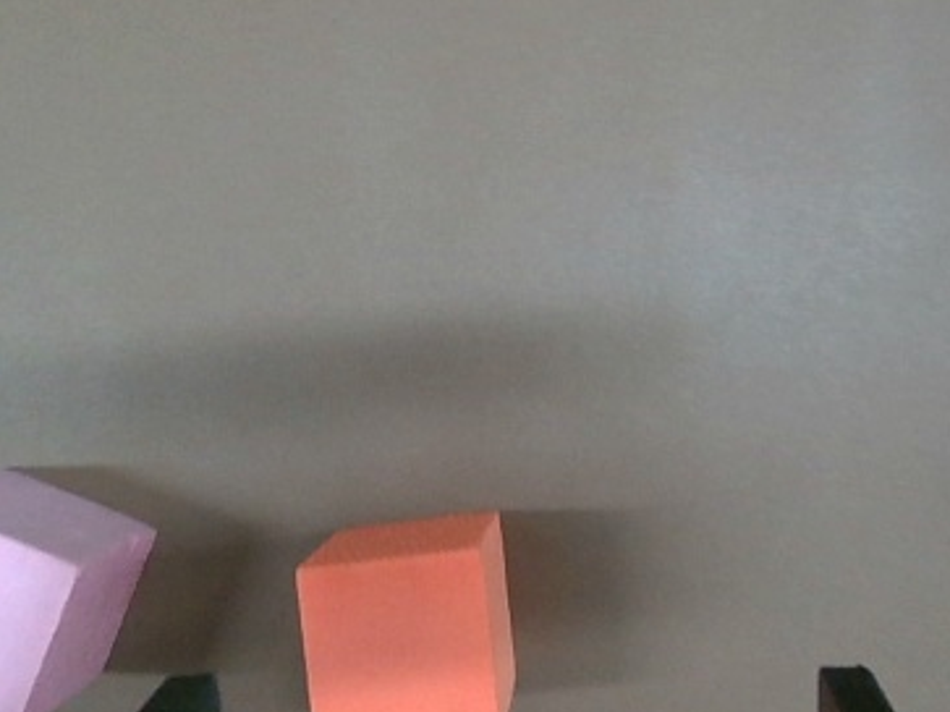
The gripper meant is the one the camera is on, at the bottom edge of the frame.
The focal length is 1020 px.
Relative to the camera, the orange block sits at a depth of 31.8 centimeters.
The lateral move that lines the hand up with the orange block is 4.7 centimeters to the left.
